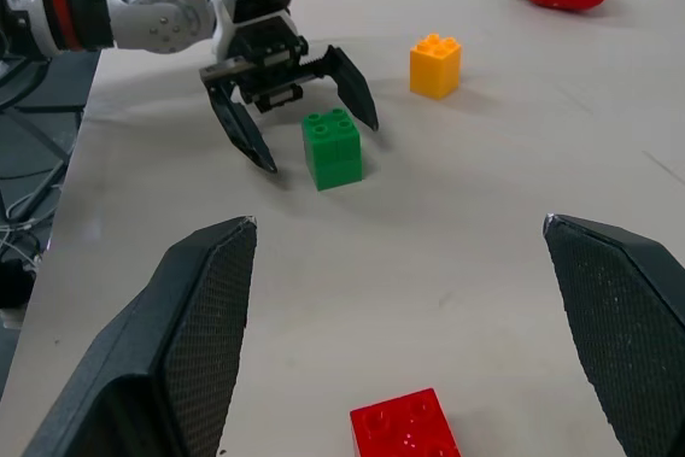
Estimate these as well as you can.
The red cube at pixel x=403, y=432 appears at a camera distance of 0.15m.
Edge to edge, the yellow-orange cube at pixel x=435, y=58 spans 0.04m.
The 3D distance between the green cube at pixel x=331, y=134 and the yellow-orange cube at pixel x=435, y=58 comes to 0.13m.
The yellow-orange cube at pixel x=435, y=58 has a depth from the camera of 0.37m.
